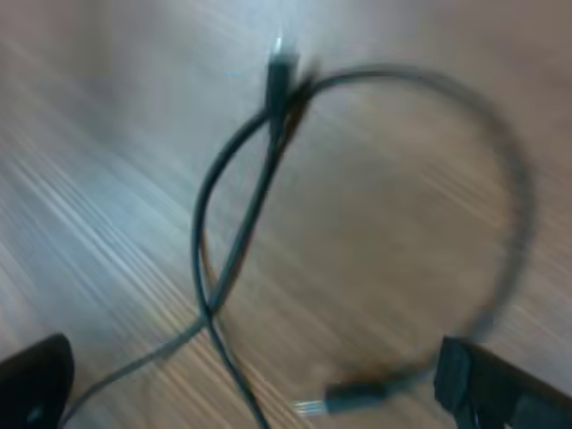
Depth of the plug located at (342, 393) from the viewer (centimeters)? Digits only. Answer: 18.8
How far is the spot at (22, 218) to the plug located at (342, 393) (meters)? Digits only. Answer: 0.238
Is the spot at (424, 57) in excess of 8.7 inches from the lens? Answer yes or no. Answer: no
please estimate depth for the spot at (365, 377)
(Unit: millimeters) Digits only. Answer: 183
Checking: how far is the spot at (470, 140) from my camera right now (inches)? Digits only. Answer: 6.1
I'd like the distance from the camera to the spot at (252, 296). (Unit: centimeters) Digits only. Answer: 19.9
